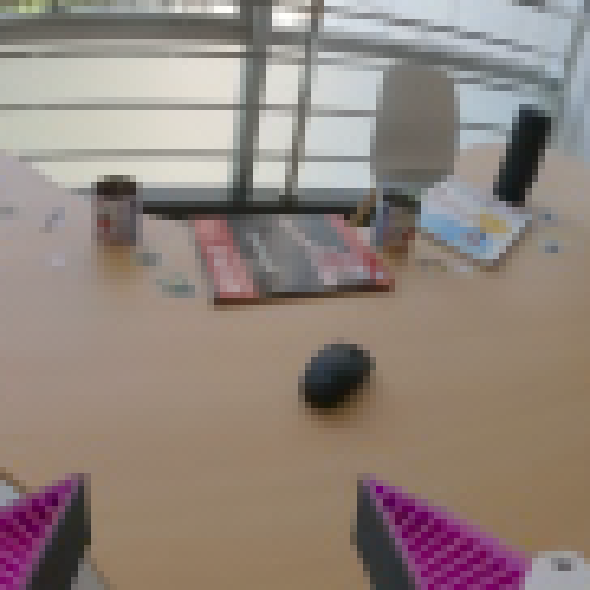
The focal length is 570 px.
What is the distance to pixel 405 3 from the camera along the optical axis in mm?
2030

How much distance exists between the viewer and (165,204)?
219.2 cm

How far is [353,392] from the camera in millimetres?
663

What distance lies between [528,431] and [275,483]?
330 mm

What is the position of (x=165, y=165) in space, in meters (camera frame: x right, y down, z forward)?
(-0.517, -0.527, 2.217)

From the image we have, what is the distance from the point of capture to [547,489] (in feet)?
1.909

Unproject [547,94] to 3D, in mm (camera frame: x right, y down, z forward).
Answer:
(1277, -965, 2479)

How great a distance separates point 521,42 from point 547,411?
2169 millimetres

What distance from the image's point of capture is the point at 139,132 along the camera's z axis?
6.880 ft

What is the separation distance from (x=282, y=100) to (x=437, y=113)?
2.073ft

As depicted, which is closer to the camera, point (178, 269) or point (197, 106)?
point (178, 269)

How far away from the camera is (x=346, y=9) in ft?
6.326

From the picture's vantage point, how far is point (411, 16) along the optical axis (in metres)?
2.072

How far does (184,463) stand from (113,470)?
0.071 metres

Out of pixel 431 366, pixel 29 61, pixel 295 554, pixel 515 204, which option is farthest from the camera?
pixel 29 61

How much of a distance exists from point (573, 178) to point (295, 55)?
1.165 meters

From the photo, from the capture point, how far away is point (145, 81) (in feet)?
6.482

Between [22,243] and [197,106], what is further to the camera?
[197,106]

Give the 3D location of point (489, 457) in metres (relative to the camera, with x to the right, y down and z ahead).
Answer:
(0.228, 0.186, 0.611)

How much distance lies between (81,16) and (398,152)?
4.061 ft

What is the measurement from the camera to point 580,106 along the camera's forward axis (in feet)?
7.783

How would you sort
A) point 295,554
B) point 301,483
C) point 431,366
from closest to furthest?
point 295,554 < point 301,483 < point 431,366
